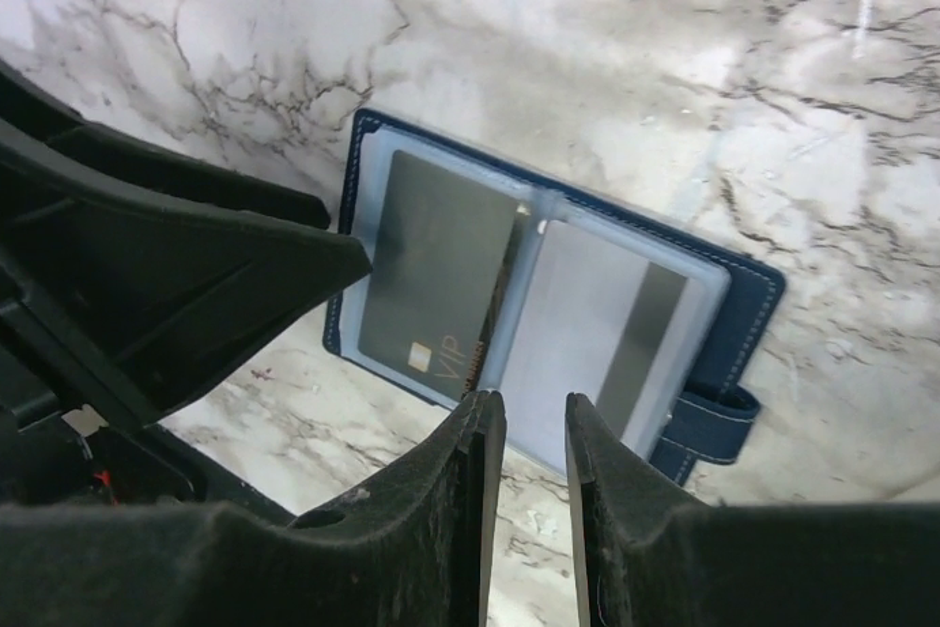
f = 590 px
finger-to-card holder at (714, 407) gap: 7.4 cm
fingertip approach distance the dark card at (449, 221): 8.0 cm
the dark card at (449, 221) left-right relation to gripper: Left
